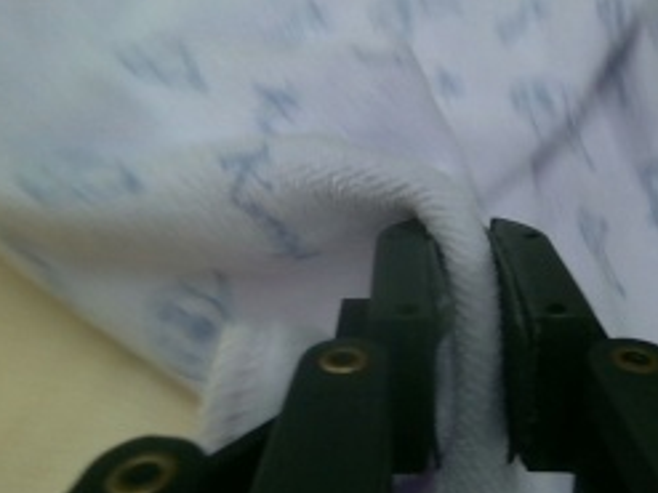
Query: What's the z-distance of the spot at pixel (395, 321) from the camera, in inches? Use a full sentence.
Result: The range from the camera to the spot at pixel (395, 321) is 3.0in.
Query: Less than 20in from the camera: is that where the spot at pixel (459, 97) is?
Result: yes
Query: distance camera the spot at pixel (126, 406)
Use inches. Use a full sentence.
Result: The spot at pixel (126, 406) lies at roughly 5.5in from the camera.
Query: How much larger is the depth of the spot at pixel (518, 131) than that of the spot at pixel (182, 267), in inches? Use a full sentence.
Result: Along the optical axis, the spot at pixel (518, 131) is offset behind the spot at pixel (182, 267) by 1.9in.
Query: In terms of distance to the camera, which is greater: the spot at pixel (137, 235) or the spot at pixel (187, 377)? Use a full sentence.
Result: Between the spot at pixel (187, 377) and the spot at pixel (137, 235), the one that lies farther from the camera is the spot at pixel (187, 377).
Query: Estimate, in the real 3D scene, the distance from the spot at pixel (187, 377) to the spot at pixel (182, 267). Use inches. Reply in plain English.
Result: Straight-line distance, the spot at pixel (187, 377) to the spot at pixel (182, 267): 1.0in.
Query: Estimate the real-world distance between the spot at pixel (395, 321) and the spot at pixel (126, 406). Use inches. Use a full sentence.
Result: A straight line from the spot at pixel (395, 321) to the spot at pixel (126, 406) would be 3.4in long.
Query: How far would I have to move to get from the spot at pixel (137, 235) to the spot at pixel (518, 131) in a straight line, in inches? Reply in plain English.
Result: Straight-line distance, the spot at pixel (137, 235) to the spot at pixel (518, 131): 4.6in.
